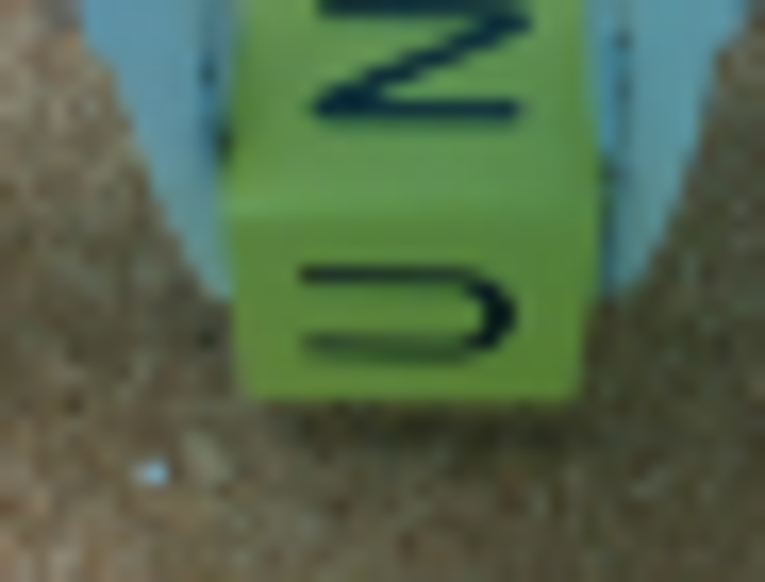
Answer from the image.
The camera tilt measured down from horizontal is 62°.
